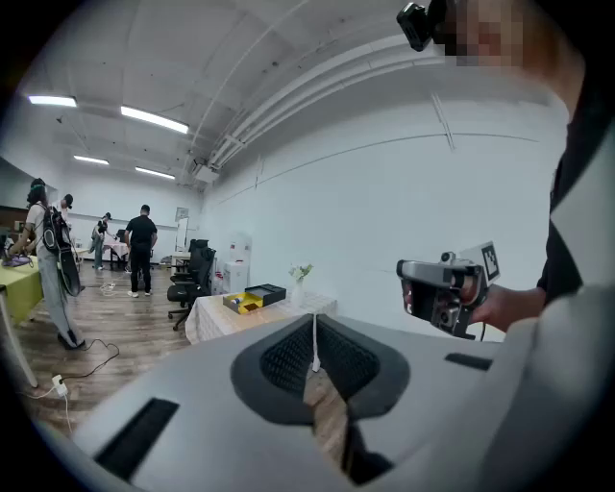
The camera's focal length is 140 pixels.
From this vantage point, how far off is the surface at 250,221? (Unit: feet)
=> Approximately 7.3 feet.
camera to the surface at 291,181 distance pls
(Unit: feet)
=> Looks like 5.7 feet.
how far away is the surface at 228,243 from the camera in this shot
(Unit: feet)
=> About 8.8 feet.
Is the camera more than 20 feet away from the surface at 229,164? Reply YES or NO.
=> NO
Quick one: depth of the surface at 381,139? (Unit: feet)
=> The depth is 3.6 feet.
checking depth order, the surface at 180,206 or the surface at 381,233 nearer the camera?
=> The surface at 381,233 sits closer.
